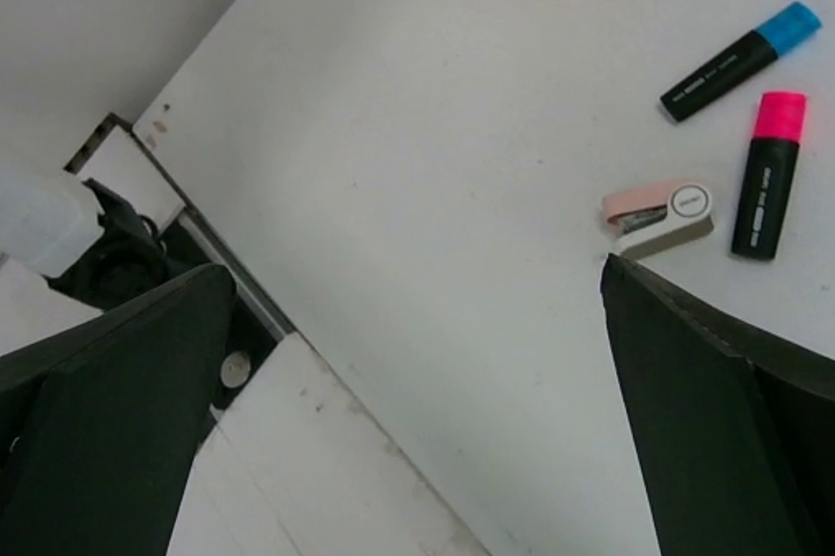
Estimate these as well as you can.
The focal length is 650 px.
Operator: If you had to nudge the pink-capped highlighter at 781,115 out of the gripper's reach, which direction, right or left, in the camera frame would you nudge it?
A. left B. right
Robot: B
Operator: If the photo were rotated 180 degrees, which side would the pink-capped highlighter at 781,115 end up on, right or left?
A. right B. left
Robot: B
Operator: Would you agree or disagree with calling it a mistake to say the blue-capped highlighter at 791,25 is right of the gripper from the camera's view?
A. agree B. disagree
Robot: B
